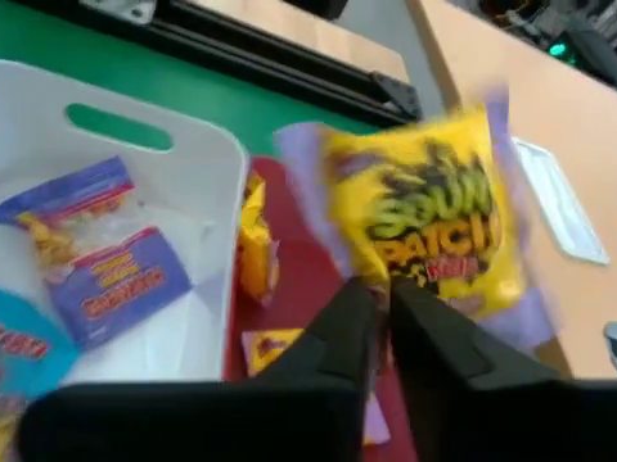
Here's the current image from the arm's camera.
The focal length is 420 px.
- Nearer to camera: the spot at pixel (27,390), or the spot at pixel (58,226)?
- The spot at pixel (27,390).
- distance from camera to the spot at pixel (422,262)?
- 11.2 cm.
- The spot at pixel (193,359) is how far from the camera?
- 22.2 cm.
- Looking at this photo, what's the depth of the spot at pixel (381,71)?
- 53.0 cm.
- How far is the spot at pixel (422,262) away from the spot at pixel (99,267)?
- 18.9 cm.
- How much is the distance from the spot at pixel (27,390) to the spot at pixel (381,71)?
- 48.8 cm.
- What's the depth of the spot at pixel (79,284) in this frame?
- 22.6 cm.
- Is the spot at pixel (99,267) at less than 41 cm from the camera?
- Yes.
